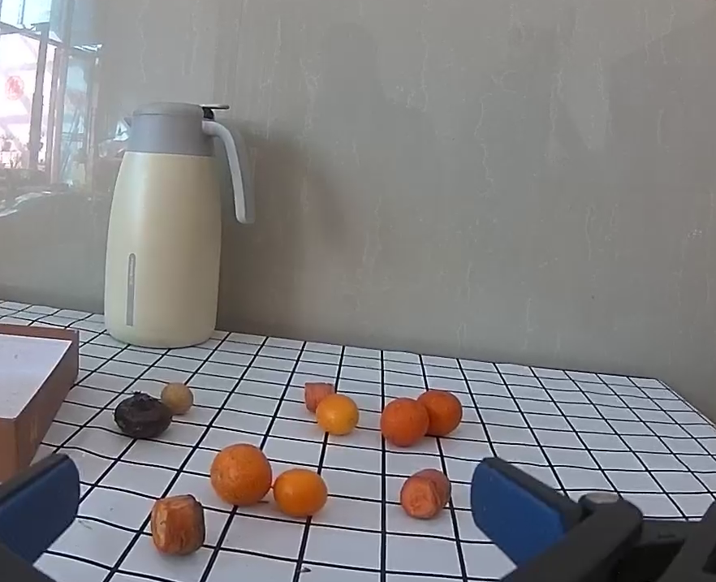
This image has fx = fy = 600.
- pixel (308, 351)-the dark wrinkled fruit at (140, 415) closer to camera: dark wrinkled fruit at (140, 415)
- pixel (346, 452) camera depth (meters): 0.471
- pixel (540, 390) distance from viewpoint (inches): 26.7
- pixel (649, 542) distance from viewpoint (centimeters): 8.2
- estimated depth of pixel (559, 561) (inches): 2.9
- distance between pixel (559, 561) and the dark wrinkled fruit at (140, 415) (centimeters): 41.5
